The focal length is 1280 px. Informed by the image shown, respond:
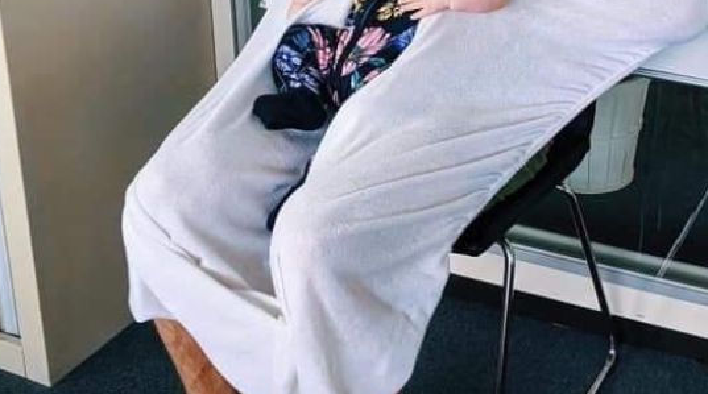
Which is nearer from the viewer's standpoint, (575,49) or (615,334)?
(575,49)

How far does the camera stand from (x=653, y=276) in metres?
2.16

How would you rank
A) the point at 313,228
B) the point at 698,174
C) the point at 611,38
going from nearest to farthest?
1. the point at 313,228
2. the point at 611,38
3. the point at 698,174

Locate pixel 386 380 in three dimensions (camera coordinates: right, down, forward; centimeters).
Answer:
(4, 21, 149)

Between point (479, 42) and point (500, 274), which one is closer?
point (479, 42)

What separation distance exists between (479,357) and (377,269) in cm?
79

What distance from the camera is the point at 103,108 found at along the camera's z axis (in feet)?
7.07

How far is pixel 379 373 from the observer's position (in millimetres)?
1483

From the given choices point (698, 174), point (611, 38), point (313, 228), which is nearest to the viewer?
point (313, 228)

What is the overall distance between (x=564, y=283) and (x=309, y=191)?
0.87 m

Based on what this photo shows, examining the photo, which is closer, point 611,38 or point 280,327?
point 280,327

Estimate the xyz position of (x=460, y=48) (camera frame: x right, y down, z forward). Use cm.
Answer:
(14, -19, 163)

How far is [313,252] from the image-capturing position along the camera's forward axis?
4.72ft

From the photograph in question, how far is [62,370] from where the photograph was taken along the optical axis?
222 cm

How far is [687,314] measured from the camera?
214 cm

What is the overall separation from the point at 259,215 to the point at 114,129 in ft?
2.05

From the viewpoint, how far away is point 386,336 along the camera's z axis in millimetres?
1478

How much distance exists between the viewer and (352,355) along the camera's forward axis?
146 centimetres

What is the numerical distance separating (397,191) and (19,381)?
3.27 ft

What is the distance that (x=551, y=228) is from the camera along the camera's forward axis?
7.39 ft

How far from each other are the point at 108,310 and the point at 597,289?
861mm

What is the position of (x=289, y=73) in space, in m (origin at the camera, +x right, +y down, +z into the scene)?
(-0.09, -0.17, 1.75)

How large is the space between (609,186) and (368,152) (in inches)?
27.9
